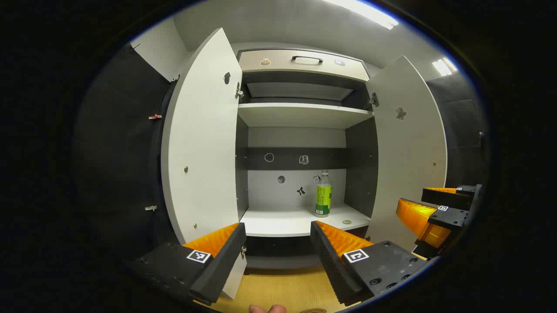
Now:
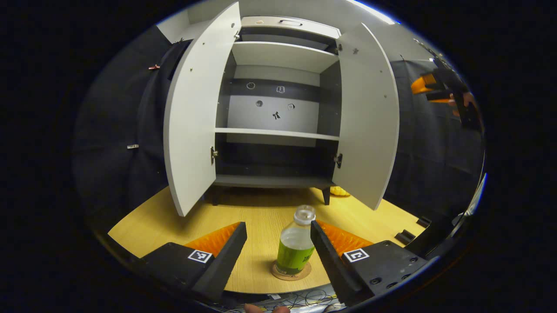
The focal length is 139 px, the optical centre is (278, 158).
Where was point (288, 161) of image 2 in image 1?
hidden
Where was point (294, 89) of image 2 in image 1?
[318, 157]
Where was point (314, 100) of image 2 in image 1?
[341, 167]
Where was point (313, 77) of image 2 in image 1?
[338, 135]
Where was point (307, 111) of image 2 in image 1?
[334, 181]
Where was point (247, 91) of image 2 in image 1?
[266, 165]
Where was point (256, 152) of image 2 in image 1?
hidden
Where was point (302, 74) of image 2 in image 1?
[325, 134]
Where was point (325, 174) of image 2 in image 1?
hidden
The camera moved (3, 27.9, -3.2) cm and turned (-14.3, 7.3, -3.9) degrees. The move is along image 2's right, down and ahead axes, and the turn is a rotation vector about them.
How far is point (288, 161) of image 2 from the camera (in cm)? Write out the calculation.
Match in image 1: hidden, so can't triangulate
Depth ≈ 76.5 cm
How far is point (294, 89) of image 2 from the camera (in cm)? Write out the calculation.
Match in image 1: (318, 157)
Lens distortion: too large to triangulate
Depth ≈ 69.2 cm
